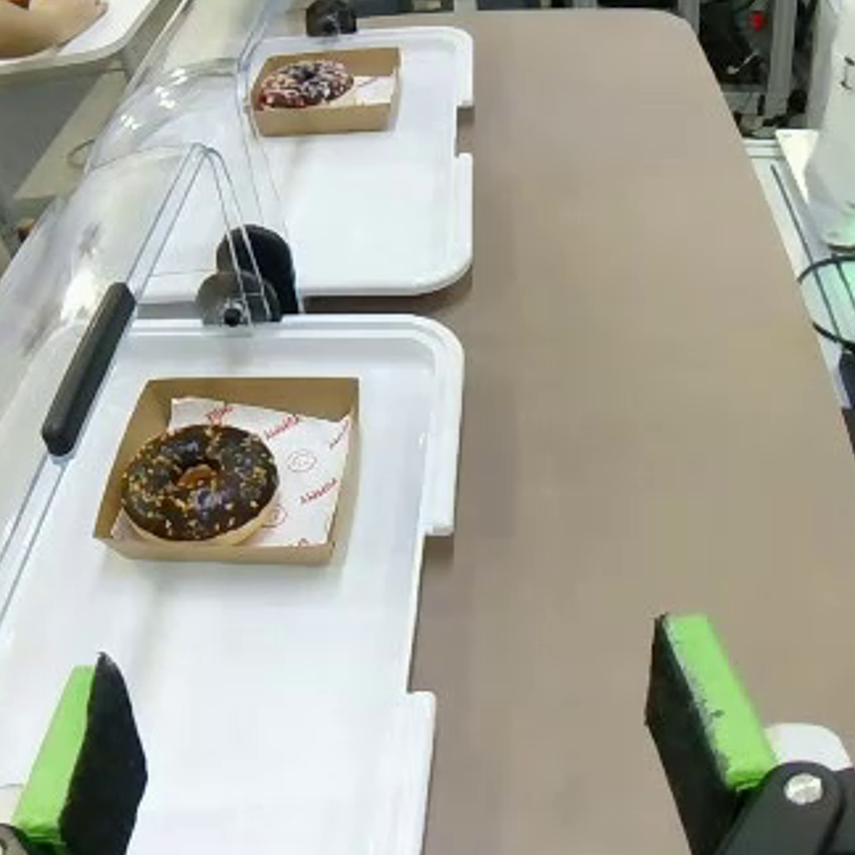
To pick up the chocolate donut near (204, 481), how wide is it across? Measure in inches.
3.6 in
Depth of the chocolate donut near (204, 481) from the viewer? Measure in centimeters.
55.4 cm
